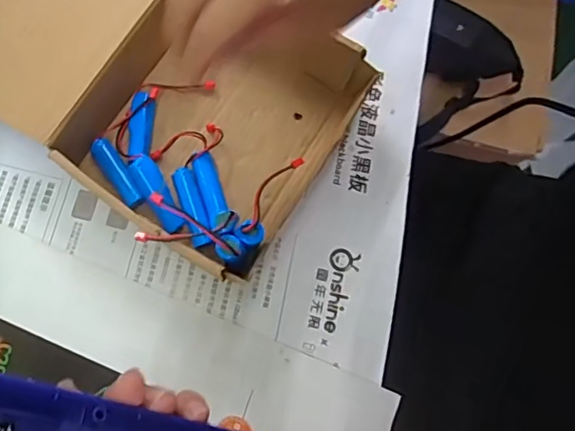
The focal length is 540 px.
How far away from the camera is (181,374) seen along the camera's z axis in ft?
1.109

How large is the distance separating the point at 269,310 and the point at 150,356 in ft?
0.261

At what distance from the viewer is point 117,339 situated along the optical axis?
337mm

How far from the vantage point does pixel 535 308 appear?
45.2cm

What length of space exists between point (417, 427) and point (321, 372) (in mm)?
119

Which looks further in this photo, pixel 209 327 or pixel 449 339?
pixel 449 339

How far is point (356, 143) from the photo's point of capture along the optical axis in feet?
1.263

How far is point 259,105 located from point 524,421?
0.282m

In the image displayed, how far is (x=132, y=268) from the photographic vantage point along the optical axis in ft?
1.141

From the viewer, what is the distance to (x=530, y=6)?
0.898 meters

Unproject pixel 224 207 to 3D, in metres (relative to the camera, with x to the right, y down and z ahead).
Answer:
(-0.042, -0.006, 0.354)

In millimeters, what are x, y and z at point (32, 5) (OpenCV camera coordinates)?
(-187, -155, 359)

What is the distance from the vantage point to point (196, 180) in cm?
35.2

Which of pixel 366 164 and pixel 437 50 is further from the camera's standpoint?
pixel 437 50

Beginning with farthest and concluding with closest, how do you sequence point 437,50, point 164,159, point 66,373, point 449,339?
point 437,50, point 449,339, point 164,159, point 66,373

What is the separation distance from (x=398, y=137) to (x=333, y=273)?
106 millimetres

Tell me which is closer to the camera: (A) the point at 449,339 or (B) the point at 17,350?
(B) the point at 17,350

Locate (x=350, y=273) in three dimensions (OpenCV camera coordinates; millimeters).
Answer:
(37, 35, 364)

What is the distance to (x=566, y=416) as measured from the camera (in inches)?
16.70

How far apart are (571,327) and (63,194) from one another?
37.1 centimetres

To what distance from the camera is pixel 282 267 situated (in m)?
0.363

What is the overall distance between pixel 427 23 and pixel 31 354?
353 mm

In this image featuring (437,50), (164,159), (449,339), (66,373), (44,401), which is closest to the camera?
(44,401)
